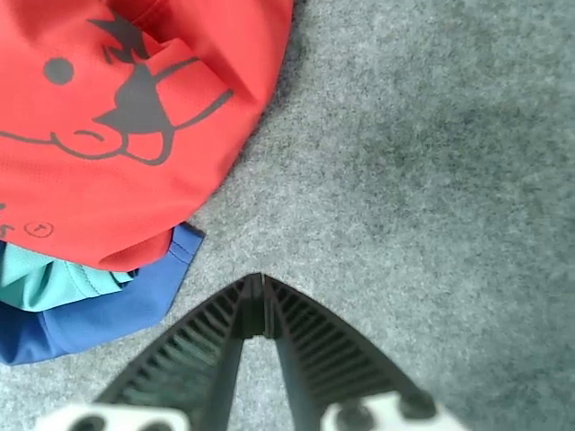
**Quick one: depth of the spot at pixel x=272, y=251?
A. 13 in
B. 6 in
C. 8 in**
C

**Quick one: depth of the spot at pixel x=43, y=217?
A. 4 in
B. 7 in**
B

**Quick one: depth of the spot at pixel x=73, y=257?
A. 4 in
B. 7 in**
B

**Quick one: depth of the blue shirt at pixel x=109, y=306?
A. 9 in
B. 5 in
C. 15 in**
A

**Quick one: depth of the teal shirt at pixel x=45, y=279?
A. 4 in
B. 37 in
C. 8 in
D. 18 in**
C

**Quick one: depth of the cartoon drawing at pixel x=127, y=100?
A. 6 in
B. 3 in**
A

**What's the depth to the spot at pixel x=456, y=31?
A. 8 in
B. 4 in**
A

